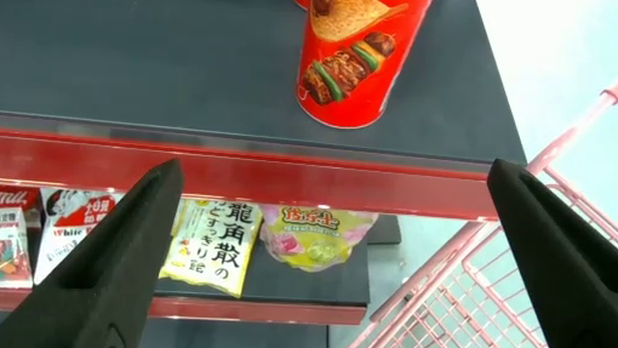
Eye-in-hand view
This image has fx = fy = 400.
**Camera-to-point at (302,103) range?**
The point at (302,103) lies at roughly 0.272 m from the camera.

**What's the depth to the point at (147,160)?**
From where the picture was taken, the point at (147,160) is about 0.252 m away.

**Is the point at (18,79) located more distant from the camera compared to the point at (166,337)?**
No.

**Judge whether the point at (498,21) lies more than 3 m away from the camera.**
No.

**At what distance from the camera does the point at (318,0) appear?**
The distance between the lens and the point at (318,0) is 0.211 m.

